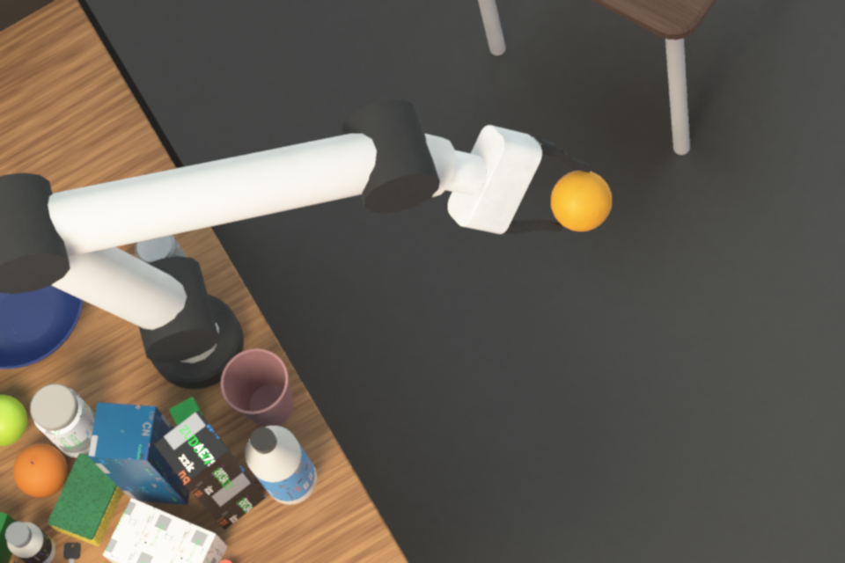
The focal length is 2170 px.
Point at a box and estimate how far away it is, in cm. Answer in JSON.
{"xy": [209, 470], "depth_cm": 255.3}
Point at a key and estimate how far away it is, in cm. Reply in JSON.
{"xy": [72, 551], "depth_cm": 275.0}
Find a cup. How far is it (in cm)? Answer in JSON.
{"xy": [258, 387], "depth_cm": 279.0}
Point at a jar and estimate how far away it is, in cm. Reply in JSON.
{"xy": [63, 418], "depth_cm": 268.1}
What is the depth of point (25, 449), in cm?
275.8
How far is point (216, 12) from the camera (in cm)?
395.0
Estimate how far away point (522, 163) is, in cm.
263.7
